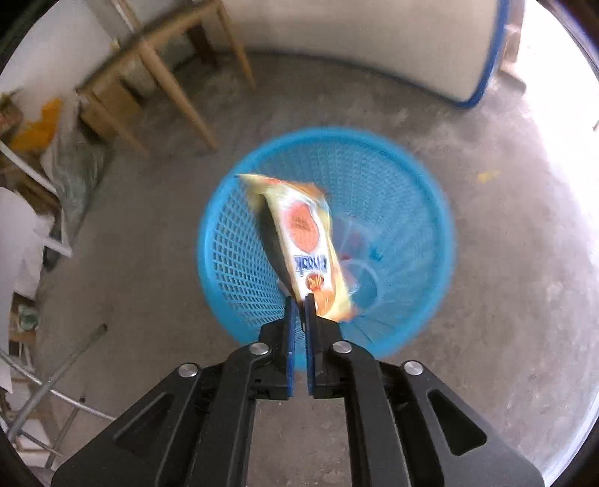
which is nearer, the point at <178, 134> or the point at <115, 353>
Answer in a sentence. Of the two, the point at <178, 134> and the point at <115, 353>, the one nearest the camera is the point at <115, 353>.
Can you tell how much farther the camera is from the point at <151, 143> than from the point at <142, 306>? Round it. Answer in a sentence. Relative to the camera, the point at <151, 143> is deeper than the point at <142, 306> by 22 centimeters.
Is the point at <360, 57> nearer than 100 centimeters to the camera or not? yep
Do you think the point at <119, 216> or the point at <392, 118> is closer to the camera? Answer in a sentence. Of the point at <119, 216> and the point at <392, 118>, nearest the camera position is the point at <392, 118>.
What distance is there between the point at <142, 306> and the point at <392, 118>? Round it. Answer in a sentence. A string stretched from the point at <142, 306> to the point at <392, 118> would measure 71 centimeters.
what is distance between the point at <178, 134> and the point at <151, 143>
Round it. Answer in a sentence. The Euclidean distance from the point at <178, 134> to the point at <151, 143> measures 14 centimeters.
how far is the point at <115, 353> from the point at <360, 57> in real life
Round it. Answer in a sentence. Taking depth into account, the point at <360, 57> and the point at <115, 353> are 108 centimeters apart.
